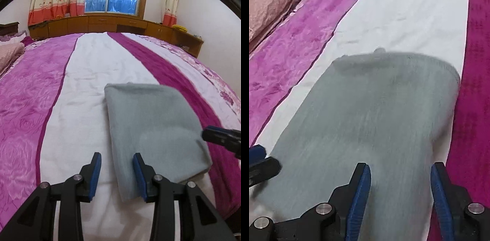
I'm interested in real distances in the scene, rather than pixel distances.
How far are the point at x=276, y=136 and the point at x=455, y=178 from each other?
Taking depth into account, the point at x=276, y=136 and the point at x=455, y=178 are 0.244 m apart.
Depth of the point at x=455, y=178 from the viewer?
The range from the camera to the point at x=455, y=178 is 0.148 m.
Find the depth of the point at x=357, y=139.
The scene depth at the point at x=357, y=139 is 0.174 m.
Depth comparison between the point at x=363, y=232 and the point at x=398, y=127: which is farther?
Of the point at x=363, y=232 and the point at x=398, y=127, the more remote from the camera is the point at x=398, y=127.
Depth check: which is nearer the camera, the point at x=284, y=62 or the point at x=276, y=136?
For the point at x=284, y=62 versus the point at x=276, y=136, closer to the camera is the point at x=276, y=136.
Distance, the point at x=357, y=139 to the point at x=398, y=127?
The segment joining the point at x=357, y=139 and the point at x=398, y=127 has a length of 0.038 m.
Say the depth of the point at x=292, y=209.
In this image, the depth of the point at x=292, y=209 is roughly 0.161 m.
